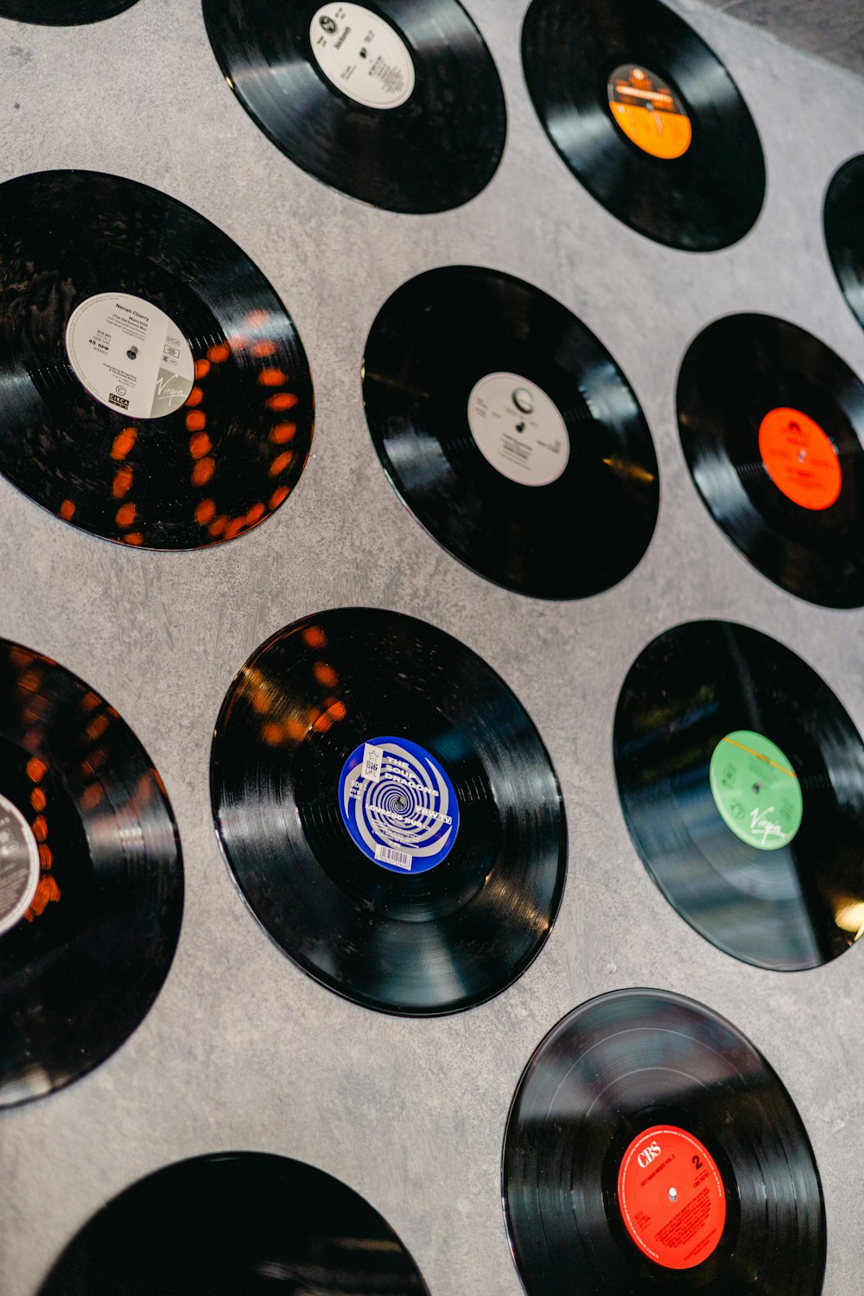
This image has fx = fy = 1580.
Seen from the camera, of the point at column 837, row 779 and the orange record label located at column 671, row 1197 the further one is the point at column 837, row 779.
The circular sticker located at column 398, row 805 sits 110.6 centimetres from the camera.
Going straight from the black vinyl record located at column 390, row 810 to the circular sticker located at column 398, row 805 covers 0.8 centimetres.
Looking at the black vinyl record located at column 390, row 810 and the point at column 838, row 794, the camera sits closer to the black vinyl record located at column 390, row 810.
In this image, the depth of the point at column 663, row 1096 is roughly 114.0 centimetres.
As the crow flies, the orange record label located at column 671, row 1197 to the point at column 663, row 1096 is 6.8 centimetres.
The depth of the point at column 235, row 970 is 102.7 centimetres.
